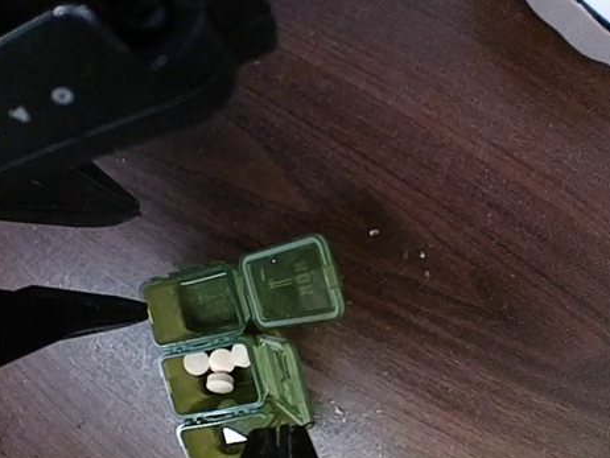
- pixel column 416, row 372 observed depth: 17 cm.
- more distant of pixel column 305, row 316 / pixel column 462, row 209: Pixel column 462, row 209.
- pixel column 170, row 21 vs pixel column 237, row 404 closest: Pixel column 170, row 21.
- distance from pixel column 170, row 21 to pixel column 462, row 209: 16 cm.
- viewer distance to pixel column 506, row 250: 17 cm.
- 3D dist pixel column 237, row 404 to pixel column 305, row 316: 5 cm.
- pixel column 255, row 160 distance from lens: 19 cm.
